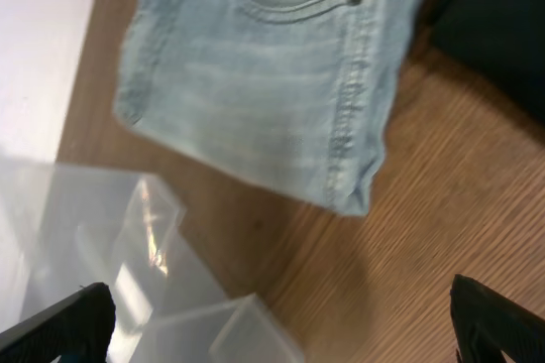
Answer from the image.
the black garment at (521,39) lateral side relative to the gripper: right
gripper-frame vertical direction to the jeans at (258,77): up
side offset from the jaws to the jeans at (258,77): left by 7 millimetres
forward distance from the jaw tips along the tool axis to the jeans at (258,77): 150 millimetres
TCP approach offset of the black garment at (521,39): 74 millimetres
